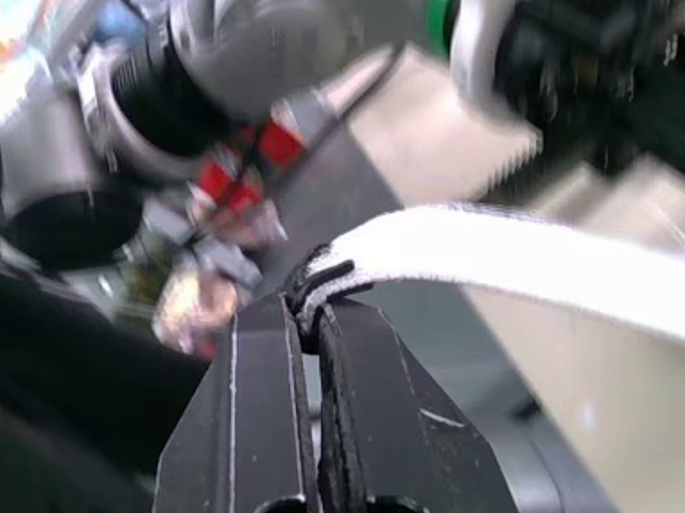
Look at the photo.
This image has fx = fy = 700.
What is the direct line distance between the white strap at (524,271) and pixel (113,199) in centimeters?
About 24.7 cm

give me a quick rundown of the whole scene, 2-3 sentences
A dark gripper at the bottom of the view is pinching the end of a bright white strip that curves off to the right. Behind it are white and black robot arm parts, a grey surface and a beige area, with a blurry clutter of items including some red ones on the left. Most of the background is motion-blurred.

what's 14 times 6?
14 times 6 is 84.

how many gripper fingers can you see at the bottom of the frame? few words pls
Two fingers

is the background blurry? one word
Yes

Say whether pixel (334,304) is located less than 18 cm from the camera that shot this. Return a boolean.
True

Please give distance of pixel (680,314) from pixel (669,140). In centimeters, please.
About 10.6 cm

